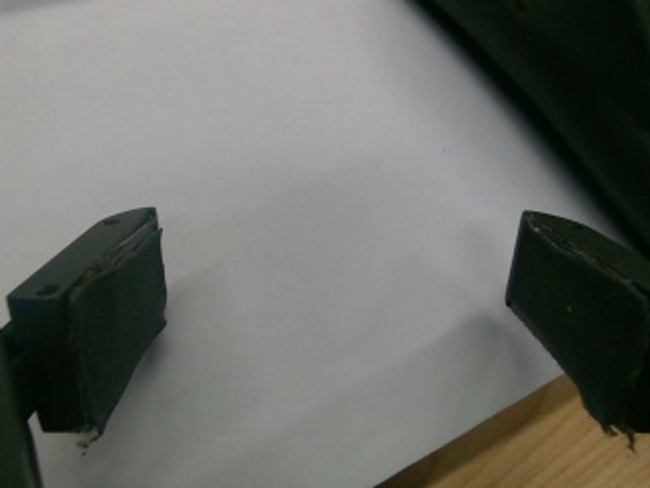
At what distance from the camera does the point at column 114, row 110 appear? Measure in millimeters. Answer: Somewhere near 142 millimeters.
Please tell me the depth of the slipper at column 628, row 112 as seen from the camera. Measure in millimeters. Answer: The depth is 119 millimeters.
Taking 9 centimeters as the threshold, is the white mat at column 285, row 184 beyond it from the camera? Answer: yes
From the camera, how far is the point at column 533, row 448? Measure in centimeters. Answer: The camera is 10.8 centimeters from the point at column 533, row 448.
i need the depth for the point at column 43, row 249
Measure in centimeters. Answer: 10.3 centimeters from the camera.
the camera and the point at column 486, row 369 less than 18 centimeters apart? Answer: yes
